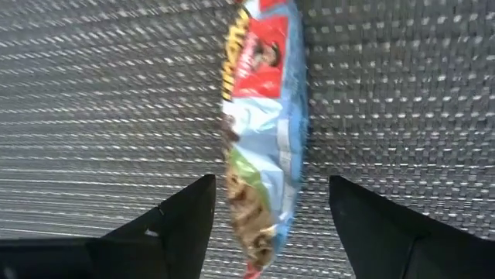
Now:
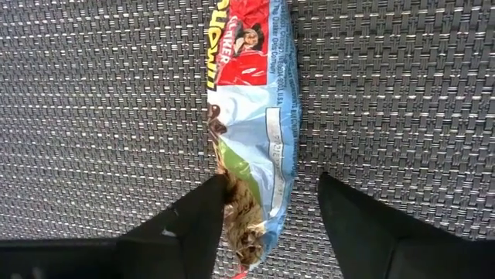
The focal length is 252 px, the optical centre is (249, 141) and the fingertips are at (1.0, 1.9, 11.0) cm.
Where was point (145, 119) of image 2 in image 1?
[154, 130]
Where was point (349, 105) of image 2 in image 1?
[360, 109]
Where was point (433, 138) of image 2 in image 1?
[439, 136]
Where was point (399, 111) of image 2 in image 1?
[406, 113]
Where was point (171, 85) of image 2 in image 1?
[184, 96]
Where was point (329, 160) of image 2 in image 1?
[343, 161]
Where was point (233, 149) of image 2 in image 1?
[246, 158]
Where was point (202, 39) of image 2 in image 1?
[218, 53]
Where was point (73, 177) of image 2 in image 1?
[73, 188]
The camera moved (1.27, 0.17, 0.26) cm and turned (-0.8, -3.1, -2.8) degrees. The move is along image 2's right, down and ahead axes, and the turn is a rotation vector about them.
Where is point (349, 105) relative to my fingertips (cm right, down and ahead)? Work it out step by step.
In image 1: (360, 109)
Lens distortion: small
With the camera's turn undone = (360, 109) rotated by (0.8, 3.1, 2.8) degrees = (378, 110)
Parallax in x = 378 - 349 = 29 px
Pixels from centre = 378 - 249 = 129 px
Depth = (focal length * move right - pixels from centre * move ahead) / parallax = (252 * 1.27 - 129 * 0.26) / 29 = (320.04 - 33.54) / 29 = 286.5 / 29 = 9.9 cm
Right of the camera = (x - centre x) * depth / focal length = (349 - 249) * 9.9 / 252 = 3.9 cm
Down from the camera = (y - centre y) * depth / focal length = (105 - 141) * 9.9 / 252 = -1.4 cm
From the fingertips = (right, down, depth) - fingertips = (3.9, -1.4, 9.9) - (1.0, 1.9, 11.0) = (2.9, -3.3, -1.1) cm
Is that point where the fingertips would close? no
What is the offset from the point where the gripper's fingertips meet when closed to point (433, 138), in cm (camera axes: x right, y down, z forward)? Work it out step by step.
In image 1: (439, 136)
Lens distortion: small
With the camera's turn undone = (439, 136) rotated by (0.8, 3.1, 2.8) degrees = (461, 142)
Parallax in x = 461 - 433 = 28 px
Pixels from centre = 461 - 249 = 212 px
Depth = (focal length * move right - pixels from centre * move ahead) / parallax = (252 * 1.27 - 212 * 0.26) / 28 = (320.04 - 55.12) / 28 = 264.92 / 28 = 9.5 cm
Right of the camera = (x - centre x) * depth / focal length = (433 - 249) * 9.5 / 252 = 6.9 cm
Down from the camera = (y - centre y) * depth / focal length = (138 - 141) * 9.5 / 252 = -0.1 cm
From the fingertips = (right, down, depth) - fingertips = (6.9, -0.1, 9.5) - (1.0, 1.9, 11.0) = (5.9, -2.0, -1.5) cm
Is that point where the fingertips would close? no
